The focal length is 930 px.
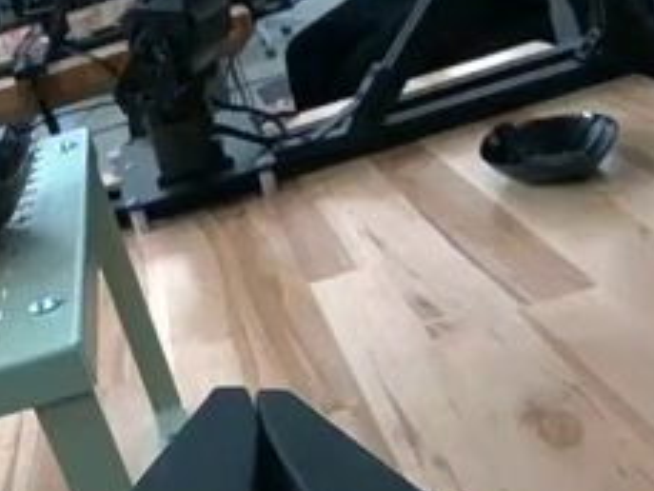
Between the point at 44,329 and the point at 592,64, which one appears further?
the point at 592,64

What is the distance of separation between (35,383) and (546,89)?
0.697 meters

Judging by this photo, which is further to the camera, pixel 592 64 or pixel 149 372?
pixel 592 64

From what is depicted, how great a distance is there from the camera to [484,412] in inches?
17.21

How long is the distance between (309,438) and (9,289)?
0.650ft

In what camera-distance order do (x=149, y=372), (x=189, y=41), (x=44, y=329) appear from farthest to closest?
1. (x=189, y=41)
2. (x=149, y=372)
3. (x=44, y=329)

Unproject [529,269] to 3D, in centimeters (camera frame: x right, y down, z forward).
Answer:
(11.5, 1.5, 56.7)

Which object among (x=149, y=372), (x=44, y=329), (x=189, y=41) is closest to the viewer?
(x=44, y=329)

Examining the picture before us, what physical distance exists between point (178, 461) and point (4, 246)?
0.804 ft

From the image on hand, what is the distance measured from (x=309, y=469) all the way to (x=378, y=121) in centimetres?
79.8

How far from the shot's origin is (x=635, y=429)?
40.4cm

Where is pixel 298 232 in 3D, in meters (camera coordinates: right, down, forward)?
(-0.025, -0.009, 0.714)

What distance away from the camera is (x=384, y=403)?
463 millimetres

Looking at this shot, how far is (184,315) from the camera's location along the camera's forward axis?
2.026ft

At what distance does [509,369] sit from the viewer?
1.533 ft

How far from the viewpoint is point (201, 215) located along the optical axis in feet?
2.654

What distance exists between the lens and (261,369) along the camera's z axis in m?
0.521

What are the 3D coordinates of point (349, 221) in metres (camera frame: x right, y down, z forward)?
(0.014, -0.018, 0.707)

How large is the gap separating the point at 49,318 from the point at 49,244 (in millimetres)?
63

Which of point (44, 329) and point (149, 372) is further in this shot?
point (149, 372)

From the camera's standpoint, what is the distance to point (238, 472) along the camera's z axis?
0.080 m

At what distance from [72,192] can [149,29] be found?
0.377 metres

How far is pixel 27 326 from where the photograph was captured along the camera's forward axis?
9.35 inches
